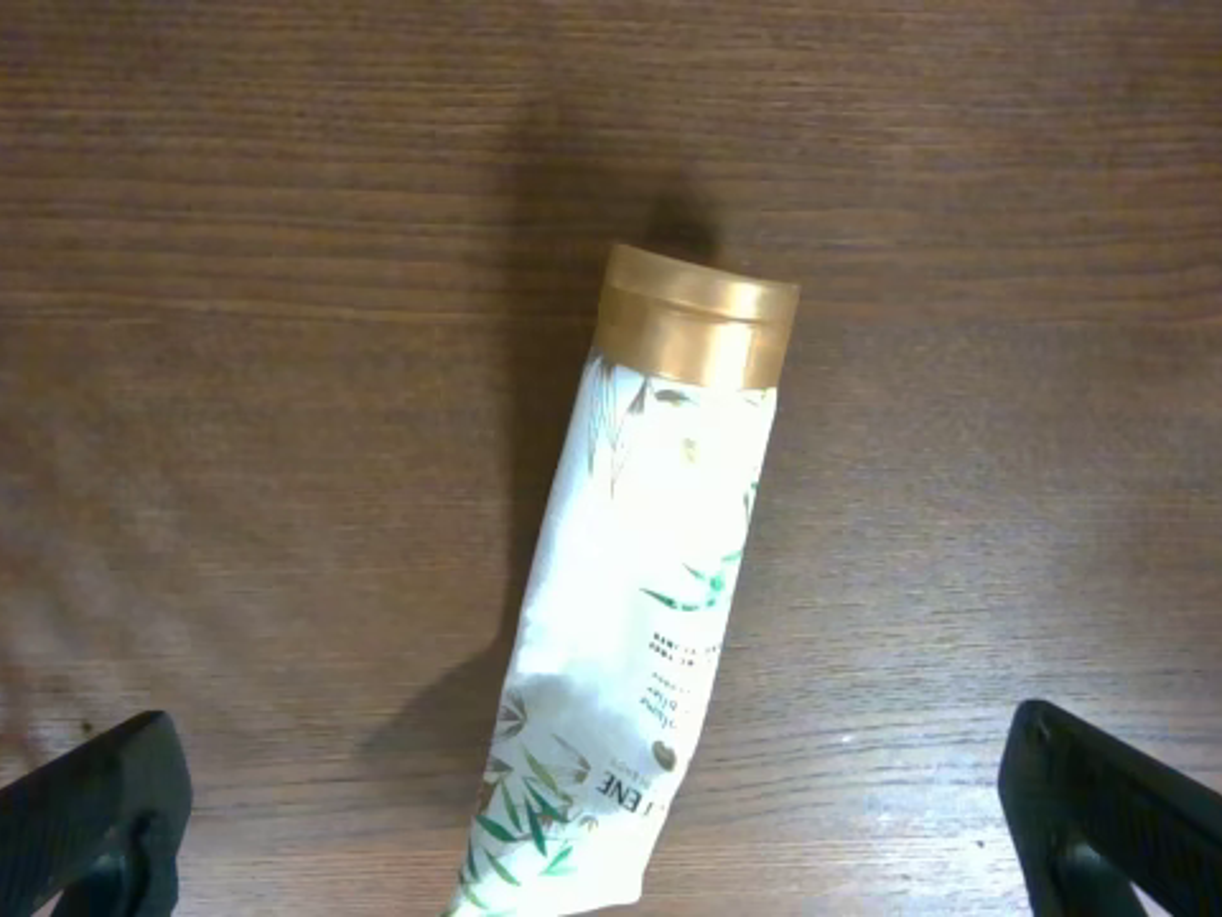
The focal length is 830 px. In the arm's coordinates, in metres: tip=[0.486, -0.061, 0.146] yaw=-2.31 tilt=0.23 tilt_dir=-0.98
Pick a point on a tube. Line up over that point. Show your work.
Tube: pixel (645, 523)
Where the gripper would land: (570, 482)
Error right in the image ≈ 0.017 m
Error up in the image ≈ -0.007 m
Image right, in the arm's axes = (cos(yaw), sin(yaw)) = (cos(-2.31), sin(-2.31)) = (-0.674, -0.739)
Image up, in the arm's axes = (-sin(yaw), cos(yaw)) = (0.739, -0.674)
Move = error right × image right + error up × image up = 0.017 × (-0.674, -0.739) + (-0.007) × (0.739, -0.674) = (-0.017, -0.008) m
Target = tip + move = (0.486, -0.061) + (-0.017, -0.008) = (0.469, -0.069) m
Distance to move = √((-0.017)² + (-0.008)²) = 0.019 m
Lined up already (within 0.02 m)? 0.019 < 0.02, so yes
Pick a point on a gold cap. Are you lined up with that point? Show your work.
Gold cap: pixel (696, 319)
Where the gripper would land: (570, 482)
Error right in the image ≈ 0.027 m
Error up in the image ≈ 0.043 m
Image right, in the arm's axes = (cos(yaw), sin(yaw)) = (cos(-2.31), sin(-2.31)) = (-0.674, -0.739)
Image up, in the arm's axes = (-sin(yaw), cos(yaw)) = (0.739, -0.674)
Move = error right × image right + error up × image up = 0.027 × (-0.674, -0.739) + 0.043 × (0.739, -0.674) = (0.014, -0.049) m
Target = tip + move = (0.486, -0.061) + (0.014, -0.049) = (0.500, -0.110) m
Distance to move = √(0.014² + (-0.049)²) = 0.051 m
Lined up (within 0.02 m)? 0.051 ≥ 0.02, so no
